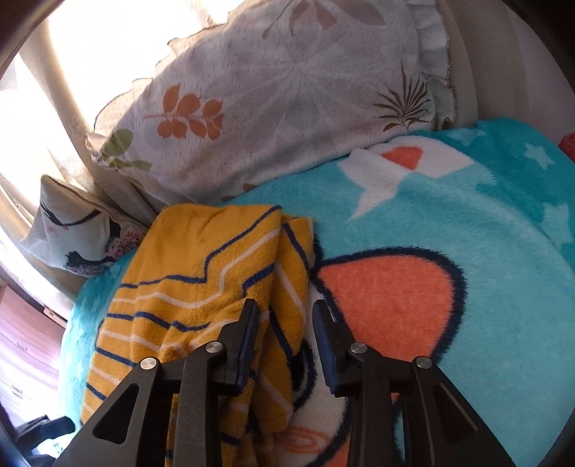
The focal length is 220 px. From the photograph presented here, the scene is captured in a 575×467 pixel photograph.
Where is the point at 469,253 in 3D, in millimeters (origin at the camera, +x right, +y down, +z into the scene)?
(126, 4, 111)

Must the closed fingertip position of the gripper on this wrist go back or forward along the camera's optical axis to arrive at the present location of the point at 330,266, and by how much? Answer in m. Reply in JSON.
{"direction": "forward", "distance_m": 0.041}

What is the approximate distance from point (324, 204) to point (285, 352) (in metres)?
0.142

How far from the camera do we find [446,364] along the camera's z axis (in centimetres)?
8.9

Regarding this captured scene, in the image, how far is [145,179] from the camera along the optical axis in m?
0.266

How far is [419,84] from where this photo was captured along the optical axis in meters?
0.161

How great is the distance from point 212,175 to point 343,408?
0.278m

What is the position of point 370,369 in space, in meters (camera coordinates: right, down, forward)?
(0.029, 0.042, 0.063)

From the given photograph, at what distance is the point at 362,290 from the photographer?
146mm

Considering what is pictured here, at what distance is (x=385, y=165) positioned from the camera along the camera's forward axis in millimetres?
182

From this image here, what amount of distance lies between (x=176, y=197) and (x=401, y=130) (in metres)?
0.331

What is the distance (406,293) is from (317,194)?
0.440ft

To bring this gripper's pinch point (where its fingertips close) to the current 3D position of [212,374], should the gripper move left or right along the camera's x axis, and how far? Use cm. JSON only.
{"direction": "left", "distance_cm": 2.6}

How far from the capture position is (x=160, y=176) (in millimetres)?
257

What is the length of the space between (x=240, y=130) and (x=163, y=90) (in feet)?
0.333

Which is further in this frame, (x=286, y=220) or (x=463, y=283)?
(x=286, y=220)

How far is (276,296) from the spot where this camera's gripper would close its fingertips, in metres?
0.018

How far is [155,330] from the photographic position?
14.1 centimetres

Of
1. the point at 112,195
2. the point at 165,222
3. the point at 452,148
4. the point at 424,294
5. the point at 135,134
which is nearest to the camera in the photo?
the point at 424,294

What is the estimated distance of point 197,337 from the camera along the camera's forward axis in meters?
0.123

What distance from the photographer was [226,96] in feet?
0.560

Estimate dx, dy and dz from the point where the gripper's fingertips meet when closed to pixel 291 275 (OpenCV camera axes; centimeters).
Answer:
(0.4, -1.6, 2.8)

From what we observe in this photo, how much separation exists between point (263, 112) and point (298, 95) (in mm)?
39

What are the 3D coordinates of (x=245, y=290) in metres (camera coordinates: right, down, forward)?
(-0.025, 0.027, 0.137)

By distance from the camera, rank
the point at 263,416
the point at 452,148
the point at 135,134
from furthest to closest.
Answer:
the point at 135,134
the point at 452,148
the point at 263,416

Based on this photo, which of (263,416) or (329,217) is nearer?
(263,416)

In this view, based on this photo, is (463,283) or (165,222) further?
(165,222)
